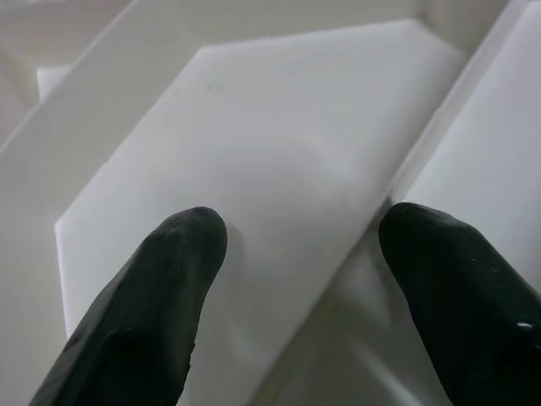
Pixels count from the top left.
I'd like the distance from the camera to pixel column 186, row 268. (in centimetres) 7.1 centimetres
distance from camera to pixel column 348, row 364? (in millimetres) 92 millimetres
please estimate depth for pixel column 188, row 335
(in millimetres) 72 millimetres
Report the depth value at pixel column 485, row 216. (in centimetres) 10.0 centimetres
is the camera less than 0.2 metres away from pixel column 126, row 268 yep
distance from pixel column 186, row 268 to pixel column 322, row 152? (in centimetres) 7.3 centimetres
